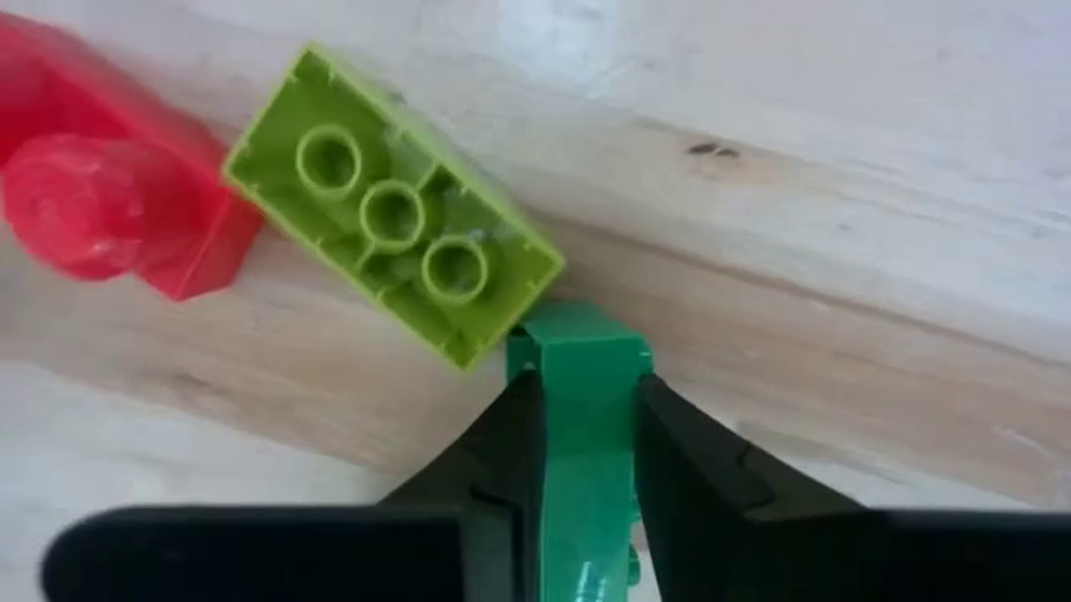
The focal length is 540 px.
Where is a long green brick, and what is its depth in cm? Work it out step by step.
Position in the image: (347, 169)
Opposite edges: (267, 105), (525, 311)
Size in pixels = sqrt((525 - 267)^2 + (311 - 105)^2) = 330 px
Real size ≈ 5.7 cm
Depth = focal length * real size / size in pixels = 540 * 5.7 / 330 = 9.3 cm
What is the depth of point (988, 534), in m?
0.034
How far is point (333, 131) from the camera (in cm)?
9.2
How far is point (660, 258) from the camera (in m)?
0.117
